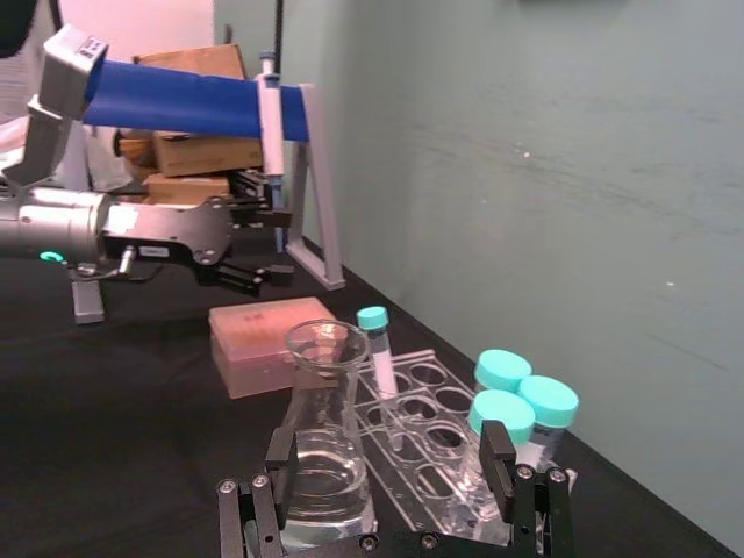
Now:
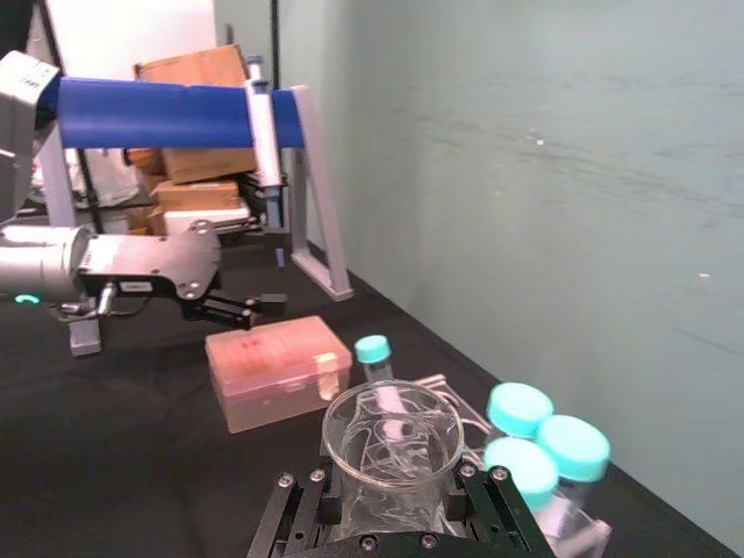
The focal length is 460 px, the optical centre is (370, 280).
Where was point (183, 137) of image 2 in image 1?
[195, 123]
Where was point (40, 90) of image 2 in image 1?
[93, 59]
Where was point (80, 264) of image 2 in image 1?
[104, 227]
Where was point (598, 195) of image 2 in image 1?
[578, 206]
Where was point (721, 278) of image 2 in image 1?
[685, 287]
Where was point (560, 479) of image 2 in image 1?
[536, 426]
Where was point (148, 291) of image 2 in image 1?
[165, 256]
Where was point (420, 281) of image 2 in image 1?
[405, 284]
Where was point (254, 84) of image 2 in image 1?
[265, 78]
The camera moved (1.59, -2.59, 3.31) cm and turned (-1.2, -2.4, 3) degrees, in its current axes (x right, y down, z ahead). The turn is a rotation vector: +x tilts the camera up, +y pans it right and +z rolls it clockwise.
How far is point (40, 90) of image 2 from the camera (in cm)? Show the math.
Match in image 1: (93, 59)
Lens distortion: small
With the camera's turn undone = (93, 59) rotated by (1.2, 2.4, -3) degrees = (105, 67)
Parallax in x = 105 − 40 = 65 px
Pixels from centre = 105 − 370 = -265 px
Depth = (focal length × move right − pixels from centre × move ahead) ÷ parallax = (460 × 1.59 − (-265) × 3.31) ÷ 65 = (731.4 − (-877.15)) ÷ 65 = 1608.55 ÷ 65 = 24.7 cm
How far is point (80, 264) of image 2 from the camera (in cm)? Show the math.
Match in image 1: (104, 227)
Lens distortion: small
With the camera's turn undone = (104, 227) rotated by (1.2, 2.4, -3) degrees = (126, 232)
Parallax in x = 126 − 80 = 46 px
Pixels from centre = 126 − 370 = -244 px
Depth = (focal length × move right − pixels from centre × move ahead) ÷ parallax = (460 × 1.59 − (-244) × 3.31) ÷ 46 = (731.4 − (-807.64)) ÷ 46 = 1539.04 ÷ 46 = 33.5 cm
